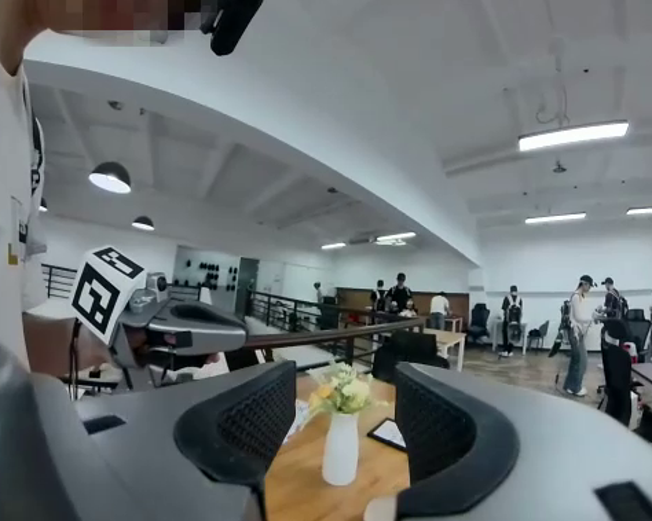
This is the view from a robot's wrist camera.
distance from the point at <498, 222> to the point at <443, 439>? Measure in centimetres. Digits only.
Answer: 596.9
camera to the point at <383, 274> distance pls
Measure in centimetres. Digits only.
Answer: 645.4
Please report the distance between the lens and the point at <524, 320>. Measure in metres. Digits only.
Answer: 3.537
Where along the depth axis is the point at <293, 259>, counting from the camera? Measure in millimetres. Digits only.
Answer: 6494
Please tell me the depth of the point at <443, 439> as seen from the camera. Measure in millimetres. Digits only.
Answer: 45
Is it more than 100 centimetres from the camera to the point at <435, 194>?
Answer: Yes.
